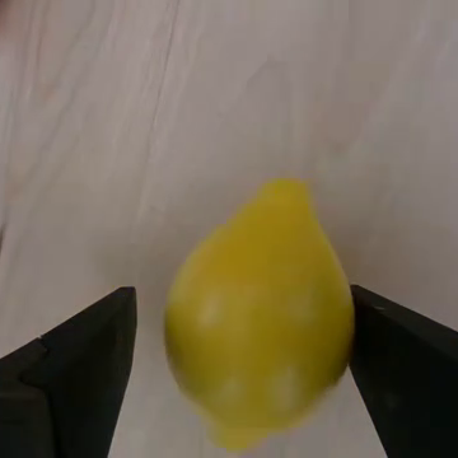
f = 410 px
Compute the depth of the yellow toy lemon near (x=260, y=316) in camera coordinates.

about 0.082 meters

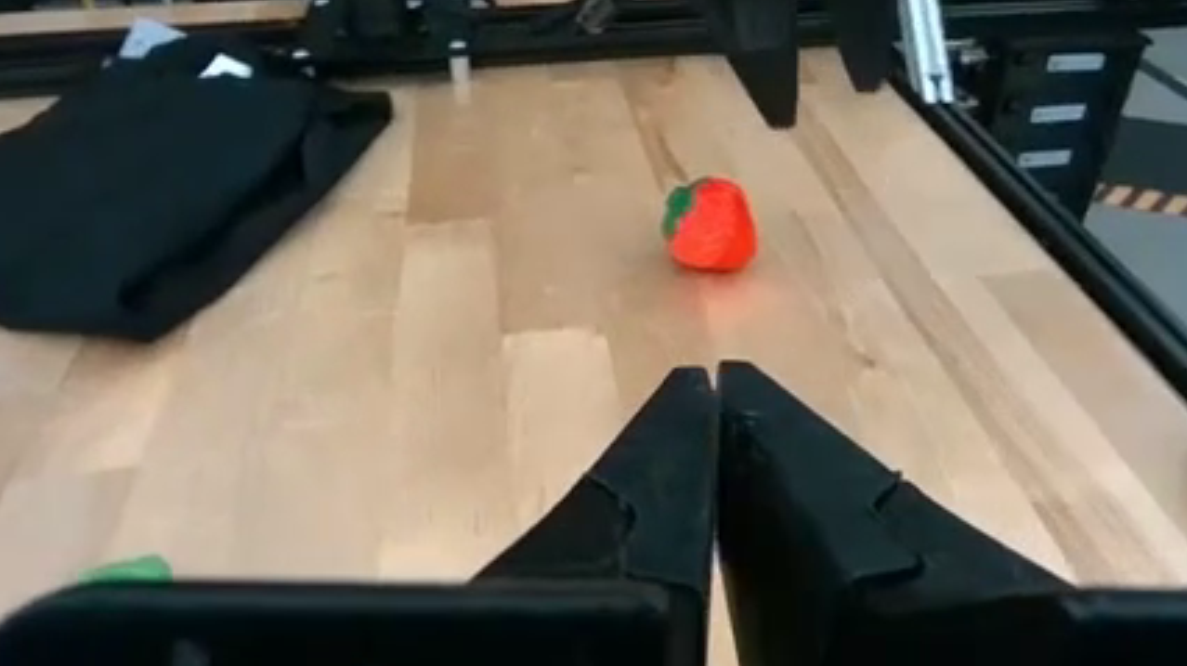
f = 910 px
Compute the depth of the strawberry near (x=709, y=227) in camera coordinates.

about 0.430 meters

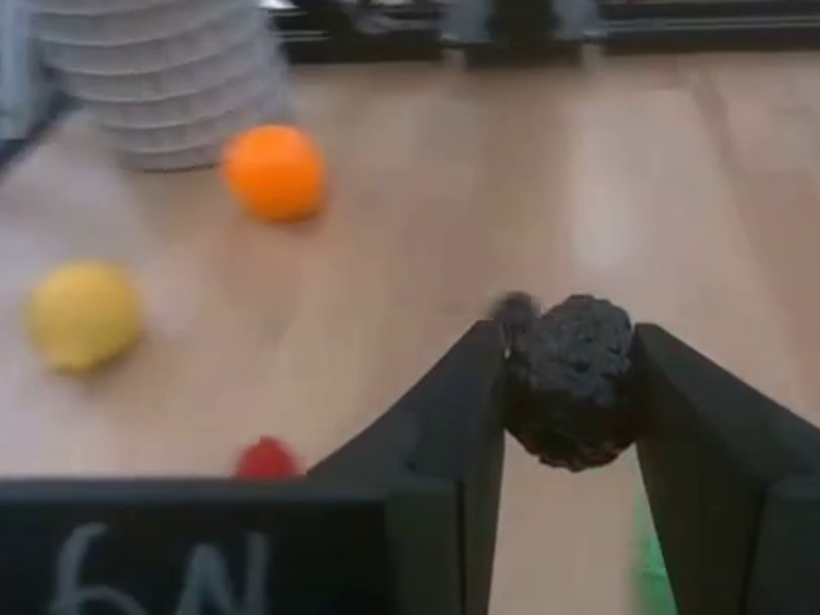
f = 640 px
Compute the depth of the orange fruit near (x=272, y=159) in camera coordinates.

about 0.344 meters

